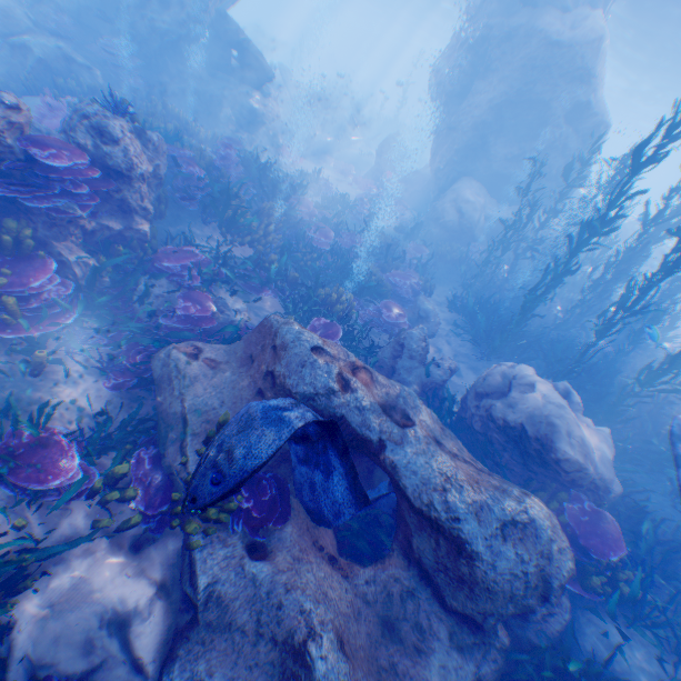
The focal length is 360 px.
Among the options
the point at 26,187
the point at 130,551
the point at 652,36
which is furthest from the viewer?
the point at 652,36

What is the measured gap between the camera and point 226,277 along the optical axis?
28.5 ft

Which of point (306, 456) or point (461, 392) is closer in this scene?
point (306, 456)

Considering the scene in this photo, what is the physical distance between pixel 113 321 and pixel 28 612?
4518mm

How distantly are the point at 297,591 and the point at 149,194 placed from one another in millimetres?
7726

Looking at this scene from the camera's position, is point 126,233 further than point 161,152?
No

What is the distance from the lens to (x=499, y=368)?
8264 mm

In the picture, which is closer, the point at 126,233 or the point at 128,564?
the point at 128,564

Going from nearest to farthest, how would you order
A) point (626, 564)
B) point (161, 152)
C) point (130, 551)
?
1. point (130, 551)
2. point (626, 564)
3. point (161, 152)

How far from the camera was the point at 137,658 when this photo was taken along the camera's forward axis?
3848 mm

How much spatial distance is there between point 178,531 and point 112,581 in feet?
3.46

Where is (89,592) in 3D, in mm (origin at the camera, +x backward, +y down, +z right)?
(-4012, 2881, -2866)

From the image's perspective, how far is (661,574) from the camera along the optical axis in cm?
690

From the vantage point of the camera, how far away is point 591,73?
14615 millimetres

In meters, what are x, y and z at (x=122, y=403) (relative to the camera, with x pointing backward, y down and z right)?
(-5.94, 1.07, -3.67)

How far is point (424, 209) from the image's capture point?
895 inches

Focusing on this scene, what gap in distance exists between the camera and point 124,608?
13.0 ft

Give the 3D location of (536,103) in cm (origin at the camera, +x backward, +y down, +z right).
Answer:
(-1598, -1053, 870)

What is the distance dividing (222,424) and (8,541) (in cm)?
263

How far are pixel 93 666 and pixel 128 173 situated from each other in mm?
7463

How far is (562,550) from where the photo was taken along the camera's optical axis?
477cm

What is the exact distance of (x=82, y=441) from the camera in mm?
5371

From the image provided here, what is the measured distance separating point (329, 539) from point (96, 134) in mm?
8114
